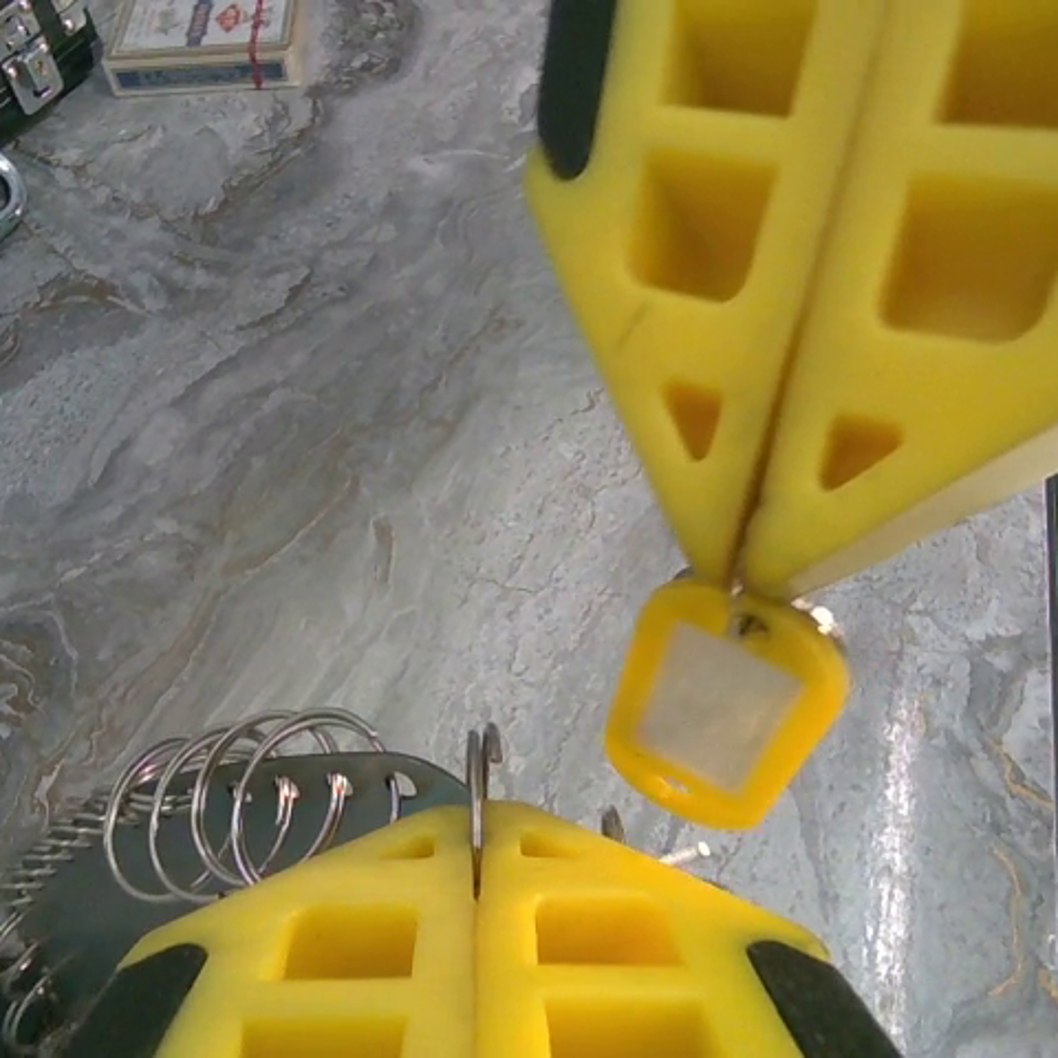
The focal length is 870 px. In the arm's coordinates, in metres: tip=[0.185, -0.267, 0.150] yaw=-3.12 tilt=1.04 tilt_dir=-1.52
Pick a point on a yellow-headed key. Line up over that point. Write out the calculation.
Yellow-headed key: pixel (728, 695)
Going straight down, the gripper lands at: (495, 993)
Error right in the image: about 0.026 m
Error up in the image: about 0.011 m
Image right, in the arm's axes = (cos(yaw), sin(yaw)) = (cos(-3.12), sin(-3.12)) = (-1.000, -0.022)
Image up, in the arm's axes = (-sin(yaw), cos(yaw)) = (0.022, -1.000)
Move = error right * image right + error up * image up = 0.026 * (-1.000, -0.022) + 0.011 * (0.022, -1.000) = (-0.026, -0.012) m
Goal = tip + move = (0.185, -0.267) + (-0.026, -0.012) = (0.159, -0.279) m
Distance to move = sqrt((-0.026)^2 + (-0.012)^2) = 0.029 m
Lined up to begin with (within 0.02 m)? 0.029 >= 0.02, so no
